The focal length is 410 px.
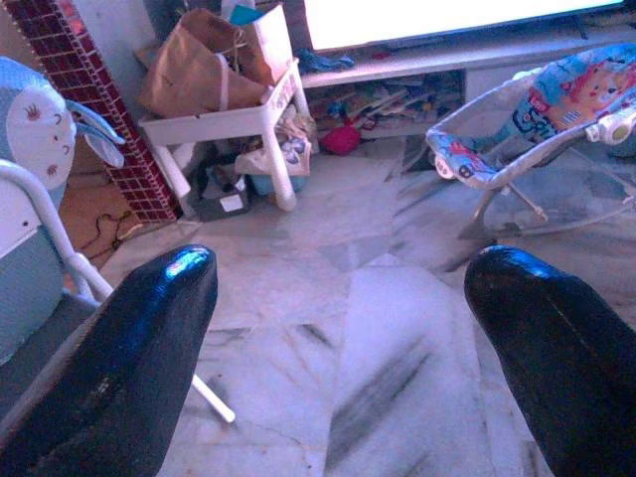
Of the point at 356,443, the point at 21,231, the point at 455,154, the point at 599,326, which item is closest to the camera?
the point at 599,326

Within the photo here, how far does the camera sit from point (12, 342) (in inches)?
24.36

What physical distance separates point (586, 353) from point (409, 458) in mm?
830

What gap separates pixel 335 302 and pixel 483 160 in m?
0.59

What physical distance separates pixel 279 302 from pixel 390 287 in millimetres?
306

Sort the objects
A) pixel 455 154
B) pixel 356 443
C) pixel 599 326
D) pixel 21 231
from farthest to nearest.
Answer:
pixel 455 154 > pixel 356 443 > pixel 21 231 > pixel 599 326

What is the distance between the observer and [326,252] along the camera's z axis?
1247mm

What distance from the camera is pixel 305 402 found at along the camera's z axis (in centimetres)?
89.7

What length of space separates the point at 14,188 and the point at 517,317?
1.970ft

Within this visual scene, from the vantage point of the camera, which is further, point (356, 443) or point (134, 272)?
point (356, 443)

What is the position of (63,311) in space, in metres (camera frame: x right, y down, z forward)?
(-0.436, 0.124, 0.678)

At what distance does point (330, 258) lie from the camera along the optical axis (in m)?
1.22

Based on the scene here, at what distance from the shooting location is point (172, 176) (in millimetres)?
1461

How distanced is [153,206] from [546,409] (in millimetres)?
1603

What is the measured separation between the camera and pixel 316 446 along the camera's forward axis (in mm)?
827

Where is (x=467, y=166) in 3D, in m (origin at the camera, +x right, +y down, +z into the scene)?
(0.394, -0.193, 1.095)

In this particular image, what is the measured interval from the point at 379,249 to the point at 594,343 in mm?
1154

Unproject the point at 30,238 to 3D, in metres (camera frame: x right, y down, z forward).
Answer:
(-0.411, 0.000, 0.567)

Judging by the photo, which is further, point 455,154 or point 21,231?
point 455,154

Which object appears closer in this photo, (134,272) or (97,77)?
(134,272)

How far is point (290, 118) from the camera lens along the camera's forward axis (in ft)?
4.87

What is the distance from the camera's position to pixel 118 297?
67 millimetres

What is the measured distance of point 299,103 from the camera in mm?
1583
